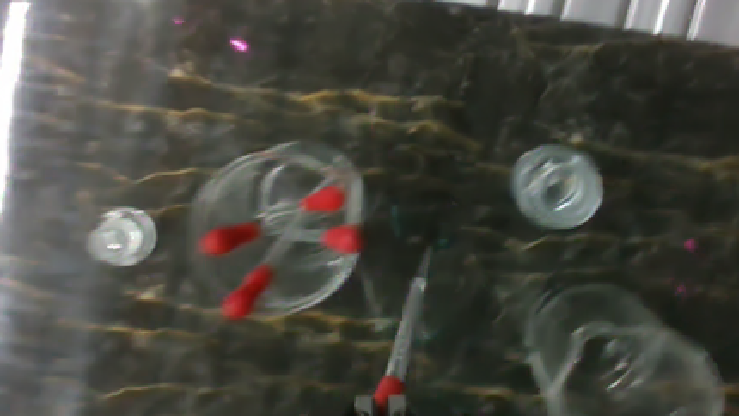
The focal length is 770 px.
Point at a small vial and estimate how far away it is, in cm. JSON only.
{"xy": [122, 238], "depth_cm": 49.9}
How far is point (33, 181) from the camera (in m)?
0.50
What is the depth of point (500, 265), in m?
0.50
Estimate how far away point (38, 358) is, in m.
0.52
